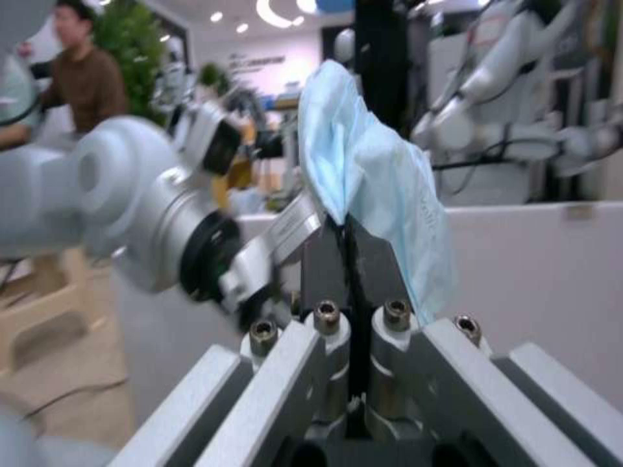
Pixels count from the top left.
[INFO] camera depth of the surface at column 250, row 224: 61cm
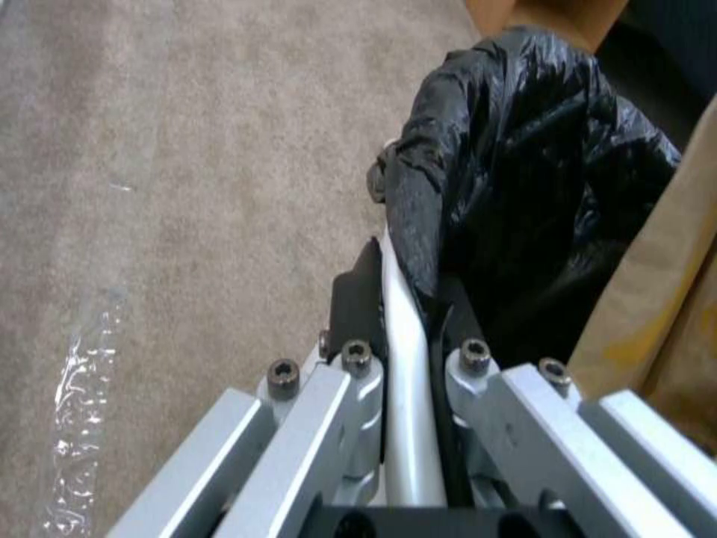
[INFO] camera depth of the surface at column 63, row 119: 54cm
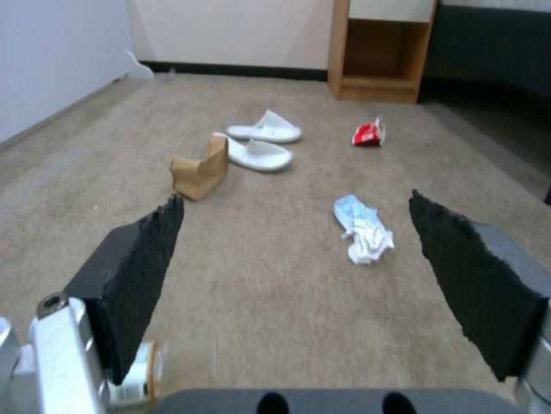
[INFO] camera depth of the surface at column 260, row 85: 150cm
